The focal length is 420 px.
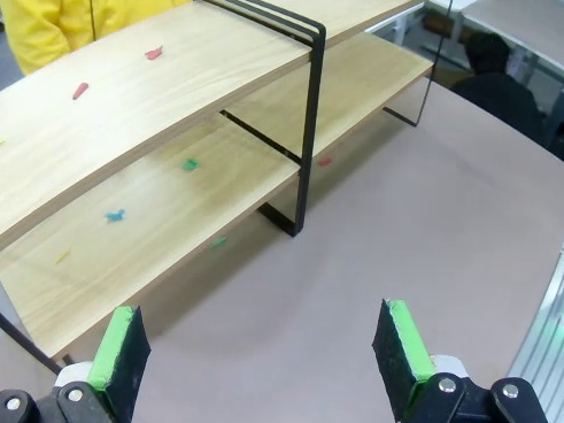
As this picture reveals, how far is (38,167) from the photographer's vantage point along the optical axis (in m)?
0.313

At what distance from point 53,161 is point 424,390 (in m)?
0.335

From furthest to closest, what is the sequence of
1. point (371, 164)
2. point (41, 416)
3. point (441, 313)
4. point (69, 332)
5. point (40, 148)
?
point (371, 164), point (441, 313), point (69, 332), point (40, 148), point (41, 416)

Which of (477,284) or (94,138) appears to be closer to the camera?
(94,138)

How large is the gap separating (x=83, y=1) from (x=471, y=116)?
1.029 metres

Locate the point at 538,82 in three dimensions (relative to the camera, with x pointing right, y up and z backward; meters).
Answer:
(1.577, 0.770, -2.130)

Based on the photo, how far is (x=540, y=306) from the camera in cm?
68.0

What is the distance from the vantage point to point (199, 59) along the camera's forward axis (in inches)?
17.96

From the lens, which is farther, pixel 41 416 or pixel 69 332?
pixel 69 332

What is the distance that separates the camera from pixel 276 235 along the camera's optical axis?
0.745 meters

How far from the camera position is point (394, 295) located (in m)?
0.679

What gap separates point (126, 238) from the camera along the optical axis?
50.6cm

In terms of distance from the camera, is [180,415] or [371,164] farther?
[371,164]

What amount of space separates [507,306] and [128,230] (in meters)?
0.652

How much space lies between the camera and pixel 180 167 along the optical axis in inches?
23.89

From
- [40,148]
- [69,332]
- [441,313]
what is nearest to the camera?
[40,148]

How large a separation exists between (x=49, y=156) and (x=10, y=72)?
109.75 inches

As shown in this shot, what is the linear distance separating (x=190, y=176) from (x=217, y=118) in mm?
150

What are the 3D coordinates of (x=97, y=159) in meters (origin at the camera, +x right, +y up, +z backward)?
(-0.156, 0.044, -0.327)

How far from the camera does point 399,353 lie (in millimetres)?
116

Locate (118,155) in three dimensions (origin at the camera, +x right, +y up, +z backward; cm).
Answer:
(-13.8, 4.7, -33.3)

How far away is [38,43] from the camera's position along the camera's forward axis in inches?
22.50

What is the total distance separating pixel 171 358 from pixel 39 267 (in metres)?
0.227
